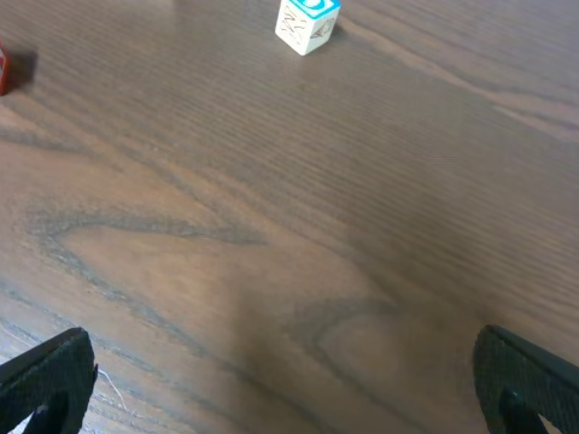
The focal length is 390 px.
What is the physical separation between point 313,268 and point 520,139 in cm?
19.3

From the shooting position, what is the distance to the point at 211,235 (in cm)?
20.9

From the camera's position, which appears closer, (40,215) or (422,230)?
(40,215)

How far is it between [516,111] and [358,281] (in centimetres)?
19.7

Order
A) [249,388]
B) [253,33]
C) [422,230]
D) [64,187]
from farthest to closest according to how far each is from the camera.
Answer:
[253,33], [422,230], [64,187], [249,388]

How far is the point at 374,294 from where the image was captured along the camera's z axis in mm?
214

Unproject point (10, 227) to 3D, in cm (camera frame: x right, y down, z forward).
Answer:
(-13.9, 0.5, 18.9)

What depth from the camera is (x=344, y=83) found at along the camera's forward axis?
27.6 centimetres

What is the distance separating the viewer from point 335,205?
23.2 cm

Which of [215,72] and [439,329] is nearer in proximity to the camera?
[439,329]

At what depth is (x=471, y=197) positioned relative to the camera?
0.256 m

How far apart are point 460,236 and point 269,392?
146mm

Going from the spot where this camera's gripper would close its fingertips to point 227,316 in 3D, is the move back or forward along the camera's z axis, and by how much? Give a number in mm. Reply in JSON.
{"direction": "forward", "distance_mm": 98}

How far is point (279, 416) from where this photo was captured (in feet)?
0.588

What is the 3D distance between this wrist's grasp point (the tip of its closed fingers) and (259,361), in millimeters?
100

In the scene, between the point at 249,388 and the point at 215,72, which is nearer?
the point at 249,388

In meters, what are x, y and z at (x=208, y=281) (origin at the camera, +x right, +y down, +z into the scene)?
(-0.042, 0.033, 0.198)

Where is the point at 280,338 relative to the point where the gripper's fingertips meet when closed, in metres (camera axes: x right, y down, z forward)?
(-0.001, 0.026, 0.099)

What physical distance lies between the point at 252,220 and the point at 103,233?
0.078 m

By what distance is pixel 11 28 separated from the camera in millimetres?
238

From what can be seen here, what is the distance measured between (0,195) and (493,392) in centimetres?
22.6

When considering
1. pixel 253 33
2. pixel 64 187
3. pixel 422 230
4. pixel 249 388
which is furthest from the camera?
pixel 253 33

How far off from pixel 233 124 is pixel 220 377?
14.6 cm

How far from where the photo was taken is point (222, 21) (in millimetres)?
278

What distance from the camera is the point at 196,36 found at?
10.48 inches

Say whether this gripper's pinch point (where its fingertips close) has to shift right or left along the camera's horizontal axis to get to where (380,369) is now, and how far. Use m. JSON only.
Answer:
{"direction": "right", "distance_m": 0.049}

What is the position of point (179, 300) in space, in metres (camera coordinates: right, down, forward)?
(-0.054, 0.041, 0.191)
